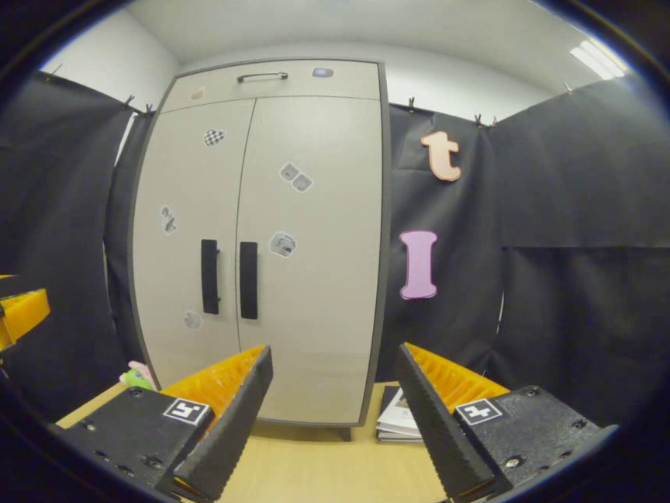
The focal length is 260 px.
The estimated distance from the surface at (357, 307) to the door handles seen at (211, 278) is 26.0 cm.
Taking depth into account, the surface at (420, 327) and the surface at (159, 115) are 124.5 cm apart.
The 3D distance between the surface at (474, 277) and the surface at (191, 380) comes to 116.5 cm.
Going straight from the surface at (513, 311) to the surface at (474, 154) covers 87.9 cm.
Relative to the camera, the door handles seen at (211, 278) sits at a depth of 38.6 cm.
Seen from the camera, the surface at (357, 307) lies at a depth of 42.7 cm.
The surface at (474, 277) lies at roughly 101.4 cm from the camera.
